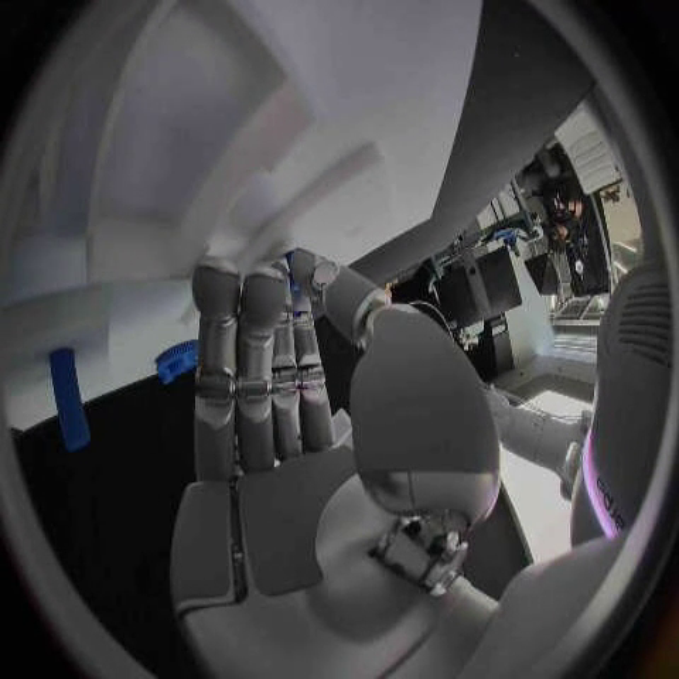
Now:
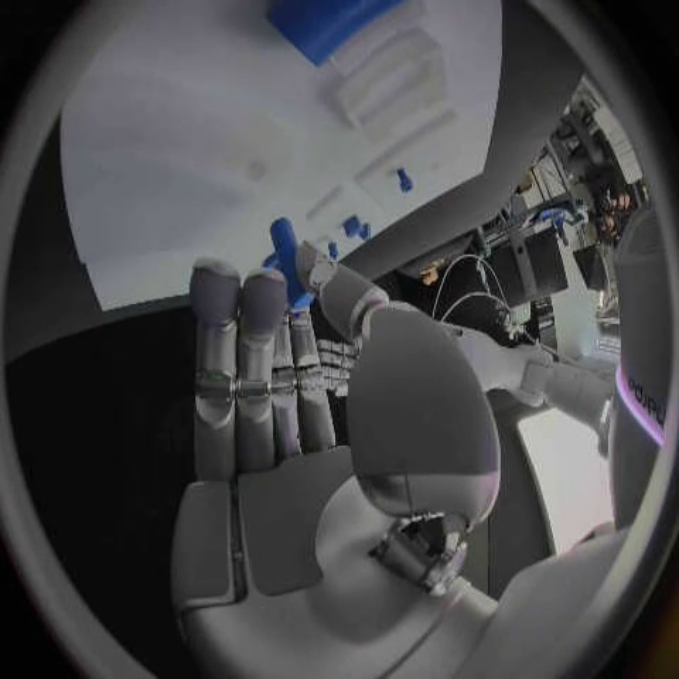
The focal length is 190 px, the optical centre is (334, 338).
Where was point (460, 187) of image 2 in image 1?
[405, 234]
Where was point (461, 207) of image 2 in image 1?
[408, 249]
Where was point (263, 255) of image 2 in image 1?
[154, 355]
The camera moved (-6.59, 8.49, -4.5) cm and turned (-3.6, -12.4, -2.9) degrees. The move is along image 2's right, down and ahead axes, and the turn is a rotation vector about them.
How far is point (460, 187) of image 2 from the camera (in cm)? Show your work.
Same point in image 1: (405, 234)
Lens distortion: too large to triangulate
Depth by eye ≈ 23.8 cm
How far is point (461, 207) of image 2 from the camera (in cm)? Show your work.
Same point in image 1: (408, 249)
Lens distortion: too large to triangulate
Depth by eye ≈ 31.7 cm
